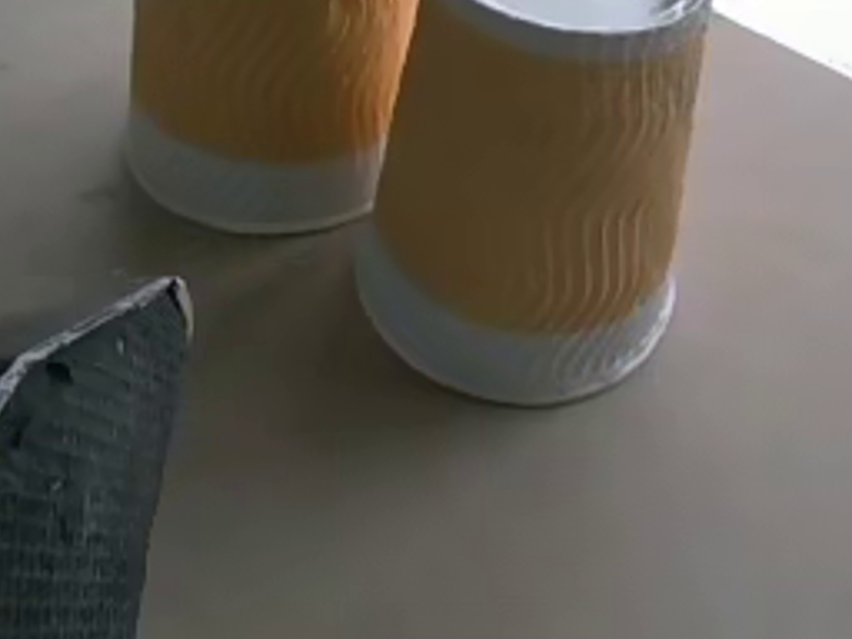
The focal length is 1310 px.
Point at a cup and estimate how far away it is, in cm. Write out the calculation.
Location: (510, 267)
Opposite edges: (393, 127), (683, 163)
Size in the image = √((683 - 393)² + (163 - 127)²) = 292 px
Actual size ≈ 5.7 cm
Depth = focal length × actual size / size in the image = 1310 × 5.7 / 292 = 25.6 cm
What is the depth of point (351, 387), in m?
0.265
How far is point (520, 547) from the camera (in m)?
0.241
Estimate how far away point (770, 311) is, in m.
0.293
